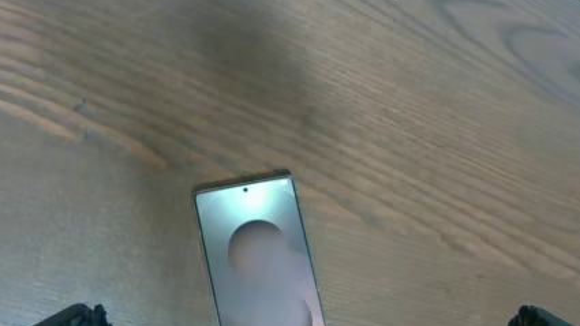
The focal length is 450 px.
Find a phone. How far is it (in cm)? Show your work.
Location: (255, 247)
Edge pixels: (215, 306), (315, 283)
Span in pixels = sqrt((315 - 215)**2 + (306 - 283)**2) = 103 px
Physical span ~ 7.4 cm
Depth = focal length * physical span / span in pixels = 450 * 7.4 / 103 = 32.3 cm
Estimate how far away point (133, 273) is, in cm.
29.8
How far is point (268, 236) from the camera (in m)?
0.33
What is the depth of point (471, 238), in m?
0.41
